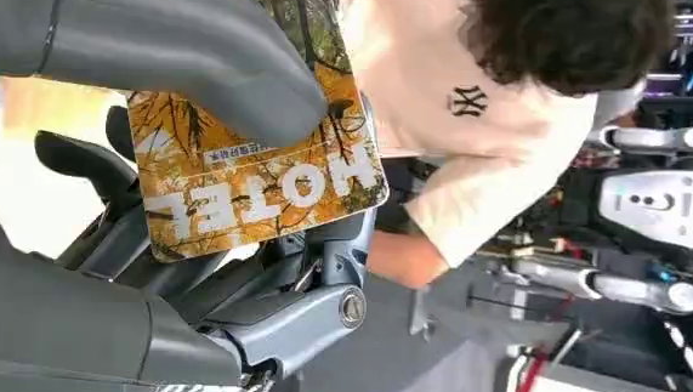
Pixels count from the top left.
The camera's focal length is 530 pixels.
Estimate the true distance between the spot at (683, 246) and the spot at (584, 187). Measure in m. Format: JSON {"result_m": 0.366}
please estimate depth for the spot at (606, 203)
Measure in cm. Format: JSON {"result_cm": 190.3}
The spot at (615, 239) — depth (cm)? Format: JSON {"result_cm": 193.7}
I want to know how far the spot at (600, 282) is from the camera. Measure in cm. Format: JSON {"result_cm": 191.3}
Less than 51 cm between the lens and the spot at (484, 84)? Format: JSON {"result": false}
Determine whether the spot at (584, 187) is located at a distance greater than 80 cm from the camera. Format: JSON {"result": true}
